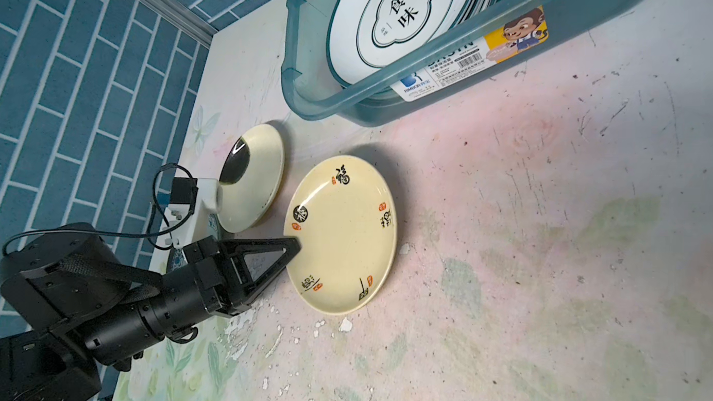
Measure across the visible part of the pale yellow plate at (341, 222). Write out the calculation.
Real span ≈ 16.1 cm
Opposite edges: (334, 157), (348, 312)
Apparent span = √((348 − 334)² + (312 − 157)²) = 156 px
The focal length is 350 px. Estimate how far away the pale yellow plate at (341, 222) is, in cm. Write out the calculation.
Depth = focal length × real span / apparent span = 350 × 16.1 / 156 = 36.1 cm
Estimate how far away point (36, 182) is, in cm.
57.9
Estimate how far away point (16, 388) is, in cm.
26.2
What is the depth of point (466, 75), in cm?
30.2
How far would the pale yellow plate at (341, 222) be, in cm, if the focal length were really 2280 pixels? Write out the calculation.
Depth = focal length × real span / apparent span = 2280 × 16.1 / 156 = 235.3 cm
